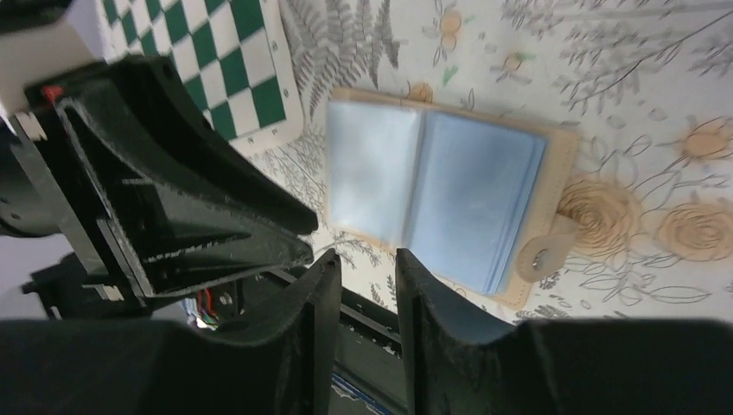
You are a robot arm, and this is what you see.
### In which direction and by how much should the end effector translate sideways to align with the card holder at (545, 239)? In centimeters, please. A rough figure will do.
8 cm right.

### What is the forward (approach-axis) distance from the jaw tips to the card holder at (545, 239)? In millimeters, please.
13 mm.

